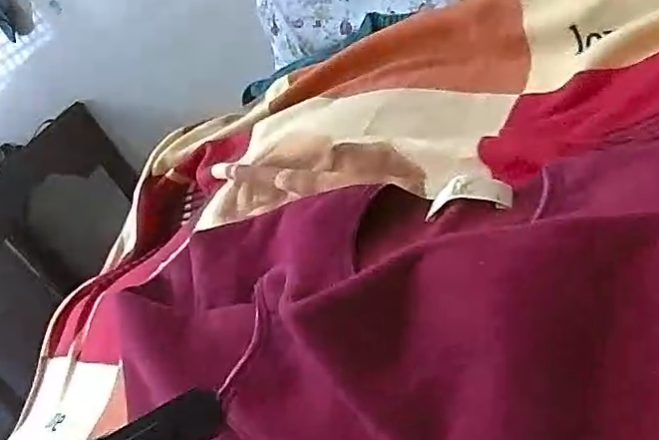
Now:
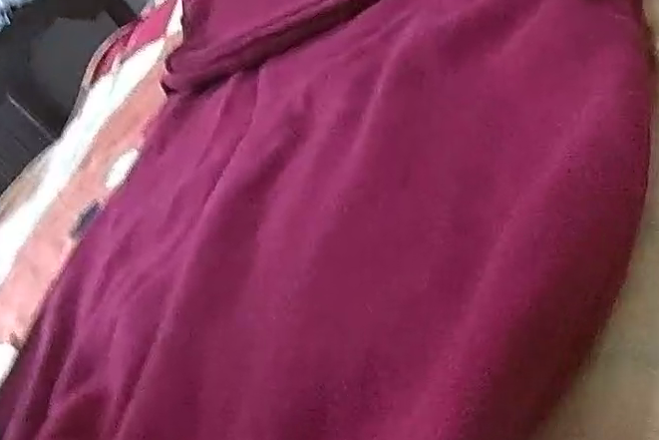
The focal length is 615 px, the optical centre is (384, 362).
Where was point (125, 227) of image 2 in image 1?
out of view
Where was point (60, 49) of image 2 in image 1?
[57, 196]
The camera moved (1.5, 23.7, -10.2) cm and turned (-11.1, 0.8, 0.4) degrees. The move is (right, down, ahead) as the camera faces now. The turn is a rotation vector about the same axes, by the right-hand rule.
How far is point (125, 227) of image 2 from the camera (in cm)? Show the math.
In image 1: out of view, so can't triangulate
Depth by eye: about 32.6 cm
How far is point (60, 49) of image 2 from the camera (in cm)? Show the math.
In image 1: (57, 196)
Lens distortion: too large to triangulate
Depth by eye: about 185.3 cm
